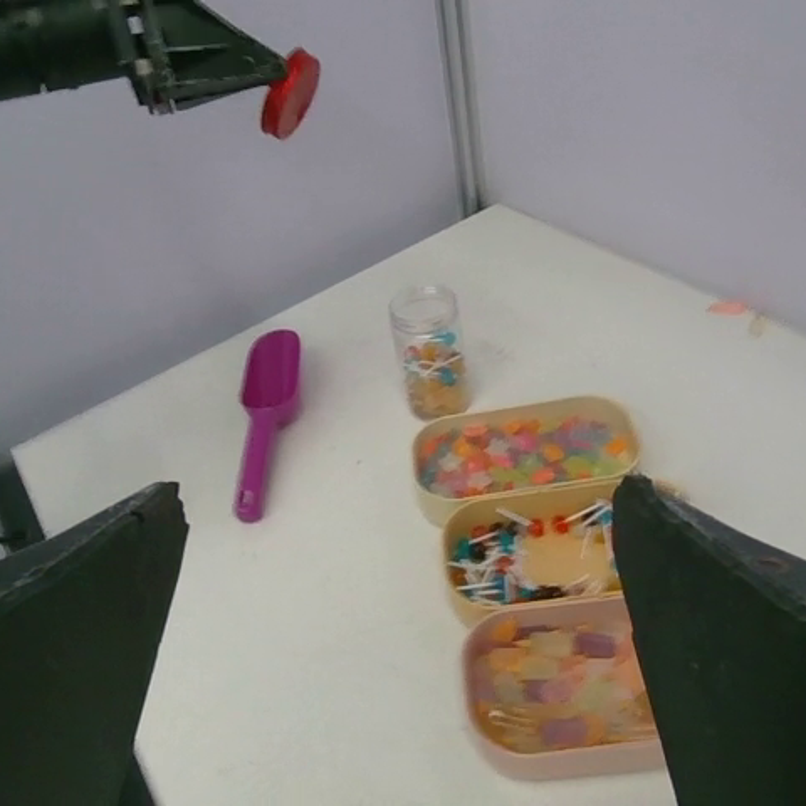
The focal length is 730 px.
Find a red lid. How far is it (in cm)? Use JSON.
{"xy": [294, 88], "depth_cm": 49.5}
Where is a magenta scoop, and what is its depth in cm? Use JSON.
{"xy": [274, 356], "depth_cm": 75.3}
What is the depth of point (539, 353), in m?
0.765
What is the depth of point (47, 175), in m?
0.734
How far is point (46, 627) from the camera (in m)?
0.091
